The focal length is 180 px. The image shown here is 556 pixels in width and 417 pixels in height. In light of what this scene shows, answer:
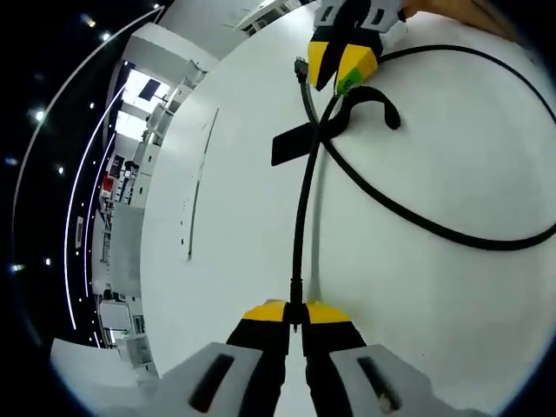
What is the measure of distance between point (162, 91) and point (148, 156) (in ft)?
10.77

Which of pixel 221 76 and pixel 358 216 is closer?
pixel 358 216

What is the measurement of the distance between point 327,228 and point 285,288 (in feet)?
0.18

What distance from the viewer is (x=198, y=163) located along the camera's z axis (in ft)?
0.90

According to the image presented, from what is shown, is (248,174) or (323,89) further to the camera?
(248,174)

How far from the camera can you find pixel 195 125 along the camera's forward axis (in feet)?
1.18

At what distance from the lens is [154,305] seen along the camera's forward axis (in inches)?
14.25

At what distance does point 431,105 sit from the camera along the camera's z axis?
0.09m

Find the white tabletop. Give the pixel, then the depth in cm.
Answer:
[243,174], 18.8 cm

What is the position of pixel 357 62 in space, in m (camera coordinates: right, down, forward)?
(0.044, -0.103, 0.088)

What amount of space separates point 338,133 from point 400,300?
0.404 ft

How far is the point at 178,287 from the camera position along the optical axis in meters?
0.25

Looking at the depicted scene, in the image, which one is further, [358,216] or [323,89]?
[323,89]

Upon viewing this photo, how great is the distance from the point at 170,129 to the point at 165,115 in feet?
5.86

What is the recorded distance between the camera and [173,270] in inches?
10.69

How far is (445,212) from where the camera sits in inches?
3.06

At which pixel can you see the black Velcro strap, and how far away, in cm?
[300,139], 14.9 cm

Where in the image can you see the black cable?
[300,217]

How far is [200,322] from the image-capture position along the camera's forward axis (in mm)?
195

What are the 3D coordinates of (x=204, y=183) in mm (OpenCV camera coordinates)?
(-128, -43, 243)
